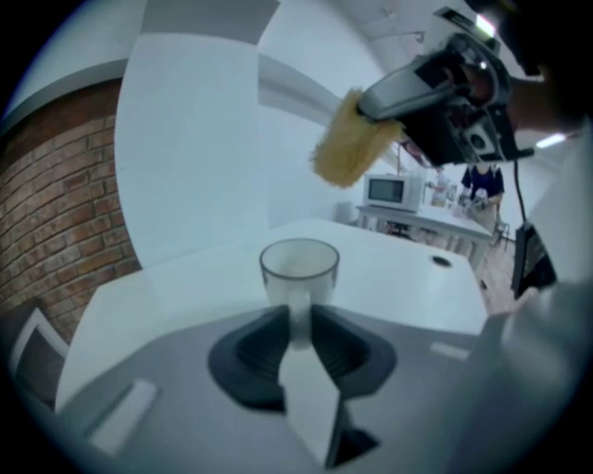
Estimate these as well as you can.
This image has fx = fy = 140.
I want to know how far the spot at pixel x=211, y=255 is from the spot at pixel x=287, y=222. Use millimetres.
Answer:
507 millimetres
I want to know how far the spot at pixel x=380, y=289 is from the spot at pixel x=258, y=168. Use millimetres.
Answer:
458 millimetres
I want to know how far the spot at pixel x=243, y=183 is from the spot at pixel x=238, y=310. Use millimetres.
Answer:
357 millimetres
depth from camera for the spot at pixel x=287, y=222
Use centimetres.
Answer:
79.4 centimetres
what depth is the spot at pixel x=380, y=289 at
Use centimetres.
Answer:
20.2 centimetres
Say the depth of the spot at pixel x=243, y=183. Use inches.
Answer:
15.7 inches
